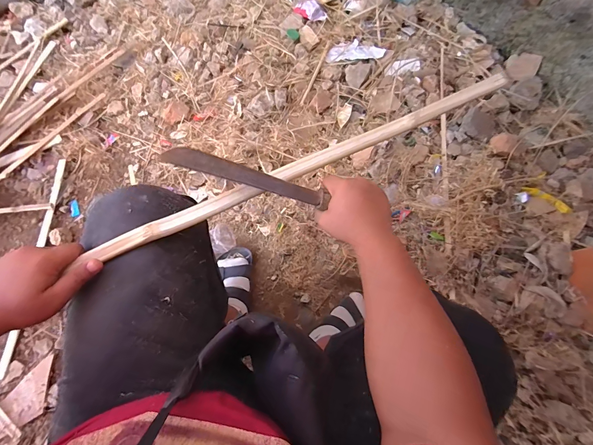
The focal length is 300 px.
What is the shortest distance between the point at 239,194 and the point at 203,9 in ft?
3.10

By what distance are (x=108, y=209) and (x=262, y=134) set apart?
545 millimetres

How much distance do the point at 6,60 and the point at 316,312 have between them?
1197mm

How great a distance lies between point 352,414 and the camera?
14.15 inches

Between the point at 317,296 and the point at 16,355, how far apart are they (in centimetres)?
73.9

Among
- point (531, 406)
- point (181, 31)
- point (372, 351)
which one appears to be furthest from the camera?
point (181, 31)

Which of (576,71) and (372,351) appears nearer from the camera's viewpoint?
(372,351)

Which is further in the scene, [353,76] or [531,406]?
[353,76]

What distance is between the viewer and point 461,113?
0.87 meters

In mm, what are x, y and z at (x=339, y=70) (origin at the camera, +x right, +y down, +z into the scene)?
(134, -473, 932)

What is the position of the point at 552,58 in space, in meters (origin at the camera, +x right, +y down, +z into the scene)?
(0.771, -0.493, 0.900)

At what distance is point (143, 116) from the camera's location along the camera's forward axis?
92.0cm

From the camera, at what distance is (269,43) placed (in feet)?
3.22

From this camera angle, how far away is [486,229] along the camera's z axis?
2.468 feet

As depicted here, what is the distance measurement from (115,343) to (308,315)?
0.48 metres

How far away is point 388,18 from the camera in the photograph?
39.76 inches

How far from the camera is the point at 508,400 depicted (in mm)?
348

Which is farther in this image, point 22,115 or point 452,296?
point 22,115

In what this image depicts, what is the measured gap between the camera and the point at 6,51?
0.93 m

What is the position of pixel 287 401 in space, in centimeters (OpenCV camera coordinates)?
(-1.0, 19.2, 32.1)

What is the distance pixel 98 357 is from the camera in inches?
14.43

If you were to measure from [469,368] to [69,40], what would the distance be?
132.5 cm

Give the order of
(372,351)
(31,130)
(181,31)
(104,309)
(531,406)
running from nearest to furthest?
1. (372,351)
2. (104,309)
3. (531,406)
4. (31,130)
5. (181,31)
